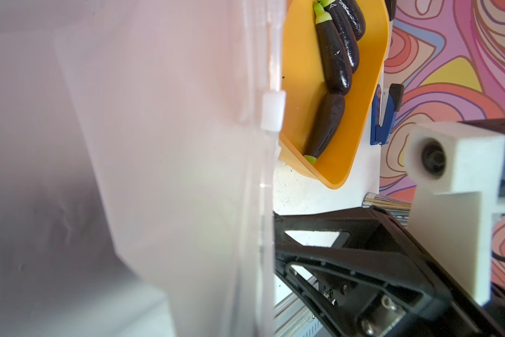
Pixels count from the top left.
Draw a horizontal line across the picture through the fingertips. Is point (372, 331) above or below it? below
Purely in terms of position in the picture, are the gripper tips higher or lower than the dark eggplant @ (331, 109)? lower
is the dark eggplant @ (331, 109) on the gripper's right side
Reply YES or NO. YES
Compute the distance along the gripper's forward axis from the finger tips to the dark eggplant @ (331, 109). 29.5 cm
